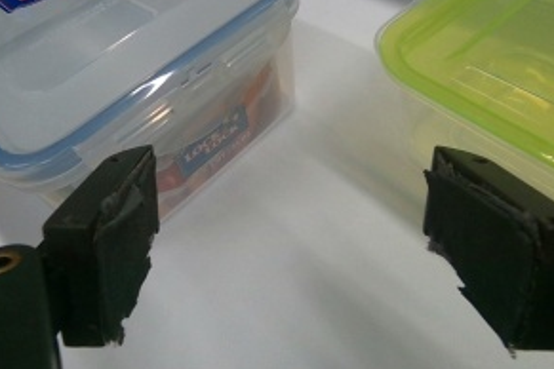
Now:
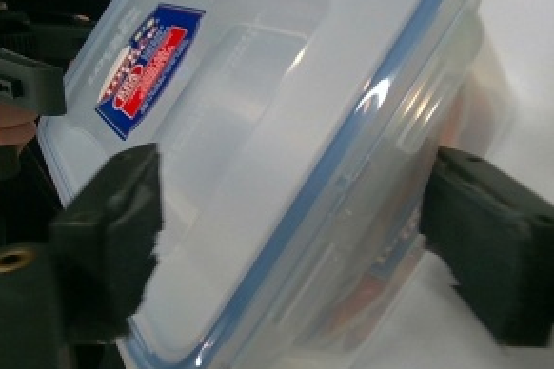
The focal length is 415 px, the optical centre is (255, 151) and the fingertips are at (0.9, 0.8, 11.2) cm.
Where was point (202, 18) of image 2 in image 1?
out of view
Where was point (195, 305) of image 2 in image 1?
[49, 125]
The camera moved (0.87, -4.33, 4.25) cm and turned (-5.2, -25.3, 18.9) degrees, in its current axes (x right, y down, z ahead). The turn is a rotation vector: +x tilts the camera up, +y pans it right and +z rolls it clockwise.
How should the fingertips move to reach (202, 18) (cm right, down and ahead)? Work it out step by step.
Match in image 1: out of view, so can't triangulate
Depth ≈ 14.1 cm
Right of the camera = (x - centre x) * depth / focal length = (202 - 255) * 14.1 / 415 = -1.8 cm
Down from the camera = (y - centre y) * depth / focal length = (18 - 151) * 14.1 / 415 = -4.5 cm
Offset = (right, down, depth) - fingertips = (-1.8, -4.5, 14.1) - (0.9, 0.8, 11.2) = (-2.7, -5.3, 2.9) cm
Between the fingers? no
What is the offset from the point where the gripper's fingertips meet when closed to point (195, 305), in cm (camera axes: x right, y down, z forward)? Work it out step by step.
Match in image 1: (49, 125)
Lens distortion: small
Without the rotation = (49, 125) rotated by (5.2, 25.3, -18.9) degrees = (240, 125)
Disparity in y = 125 - 305 = -180 px
Pixels from centre = 125 - 151 = -26 px
Depth = (focal length * move down - pixels from centre * move ahead) / disparity = (415 * (-4.33) - (-26) * 4.25) / (-180) = (-1796.95 - (-110.5)) / (-180) = -1686.45 / (-180) = 9.4 cm
Right of the camera = (x - centre x) * depth / focal length = (195 - 255) * 9.4 / 415 = -1.4 cm
Down from the camera = (y - centre y) * depth / focal length = (305 - 151) * 9.4 / 415 = 3.5 cm
Offset = (right, down, depth) - fingertips = (-1.4, 3.5, 9.4) - (0.9, 0.8, 11.2) = (-2.3, 2.7, -1.8) cm
Between the fingers? no
